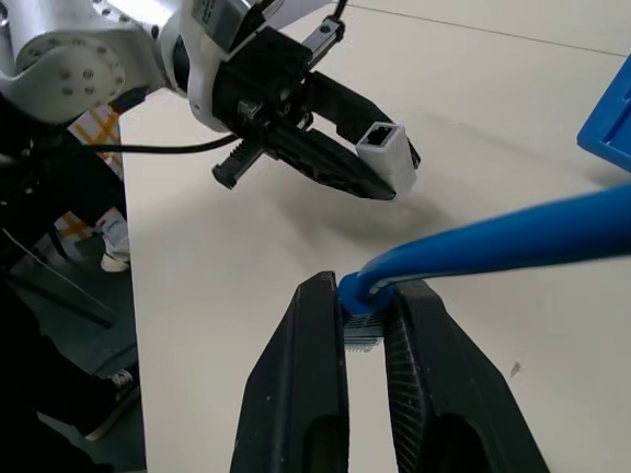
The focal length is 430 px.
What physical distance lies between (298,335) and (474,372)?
28 millimetres

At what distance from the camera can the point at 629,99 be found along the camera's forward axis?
196 mm

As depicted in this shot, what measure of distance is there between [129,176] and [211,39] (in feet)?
0.997

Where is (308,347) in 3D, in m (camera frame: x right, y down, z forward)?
(-0.001, 0.018, 0.068)

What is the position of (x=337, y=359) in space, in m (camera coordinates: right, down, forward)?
(0.004, 0.019, 0.066)

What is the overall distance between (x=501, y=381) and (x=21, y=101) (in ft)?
0.943

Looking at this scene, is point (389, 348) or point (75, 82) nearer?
point (389, 348)

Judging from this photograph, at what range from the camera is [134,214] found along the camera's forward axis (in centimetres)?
39.3

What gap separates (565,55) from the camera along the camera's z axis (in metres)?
0.326

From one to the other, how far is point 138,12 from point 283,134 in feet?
0.362

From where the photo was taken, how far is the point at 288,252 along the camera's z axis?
28.0 cm

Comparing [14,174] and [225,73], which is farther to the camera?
[14,174]

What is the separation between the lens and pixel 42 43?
227 mm

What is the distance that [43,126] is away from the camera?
27.1 cm

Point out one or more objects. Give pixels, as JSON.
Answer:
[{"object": "cable", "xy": [514, 240]}]

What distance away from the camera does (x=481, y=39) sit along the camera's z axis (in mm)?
392

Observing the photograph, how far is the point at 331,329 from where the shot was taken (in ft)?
0.235
